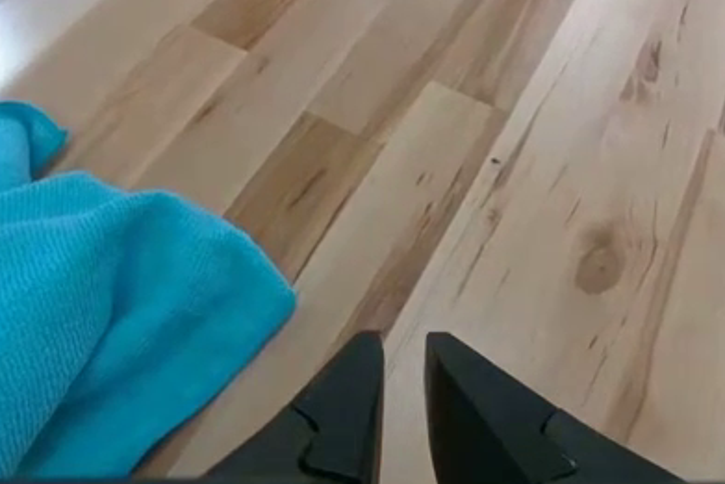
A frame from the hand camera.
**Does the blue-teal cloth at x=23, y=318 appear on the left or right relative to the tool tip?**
left

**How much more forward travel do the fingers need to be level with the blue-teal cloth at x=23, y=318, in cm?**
7 cm

